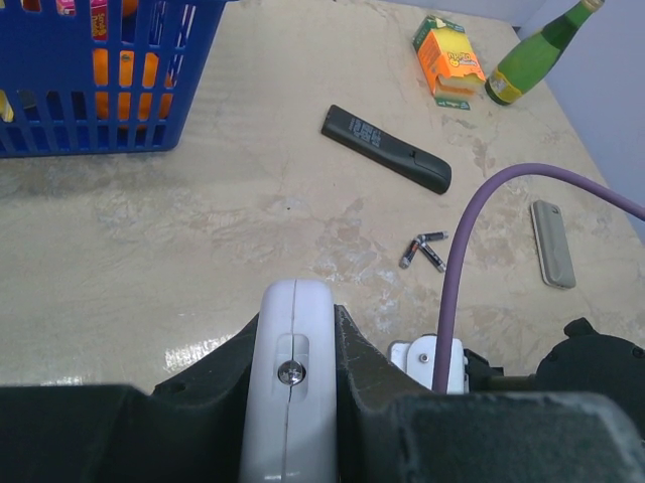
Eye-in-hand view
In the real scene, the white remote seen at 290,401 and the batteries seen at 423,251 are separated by 41.0 cm, point to point.
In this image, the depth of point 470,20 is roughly 75.2 cm.
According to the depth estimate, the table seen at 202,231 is 37.4 cm from the camera.
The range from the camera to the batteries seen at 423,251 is 46.8 cm.
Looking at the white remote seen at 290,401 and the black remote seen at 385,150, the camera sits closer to the white remote.
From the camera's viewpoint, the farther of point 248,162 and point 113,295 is point 248,162.
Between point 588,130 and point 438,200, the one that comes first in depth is point 438,200.
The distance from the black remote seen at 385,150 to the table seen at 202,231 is 24.9 cm.
